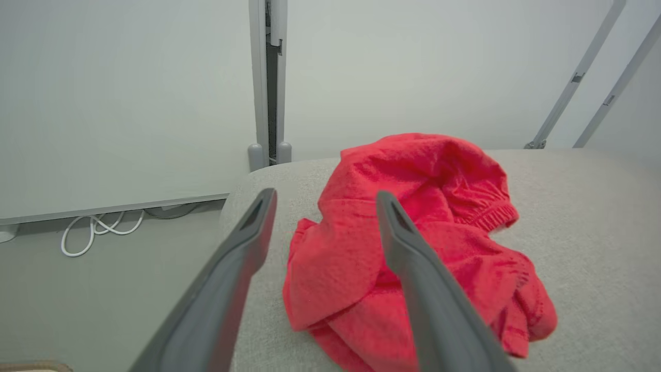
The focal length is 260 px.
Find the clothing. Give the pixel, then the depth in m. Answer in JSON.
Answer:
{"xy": [467, 256], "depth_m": 0.155}

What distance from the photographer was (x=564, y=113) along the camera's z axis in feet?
3.041

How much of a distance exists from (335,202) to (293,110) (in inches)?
21.66

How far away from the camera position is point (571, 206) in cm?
38.4

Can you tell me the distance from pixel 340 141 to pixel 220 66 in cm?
37.1

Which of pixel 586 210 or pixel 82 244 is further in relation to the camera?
pixel 82 244

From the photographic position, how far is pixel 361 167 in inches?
6.10

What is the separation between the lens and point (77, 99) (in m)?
0.491

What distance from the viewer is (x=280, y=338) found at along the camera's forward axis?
0.205 metres

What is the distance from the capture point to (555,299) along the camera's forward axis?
245 millimetres

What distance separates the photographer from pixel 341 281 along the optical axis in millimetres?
149

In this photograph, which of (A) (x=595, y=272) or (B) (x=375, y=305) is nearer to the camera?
(B) (x=375, y=305)

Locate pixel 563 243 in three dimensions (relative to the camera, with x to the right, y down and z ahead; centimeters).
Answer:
(30.4, 7.9, 31.2)

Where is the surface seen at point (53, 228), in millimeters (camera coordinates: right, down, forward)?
(-784, 129, 669)

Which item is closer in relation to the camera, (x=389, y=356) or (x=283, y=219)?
(x=389, y=356)

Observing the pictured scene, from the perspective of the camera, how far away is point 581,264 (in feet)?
0.939

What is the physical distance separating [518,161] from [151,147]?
826mm
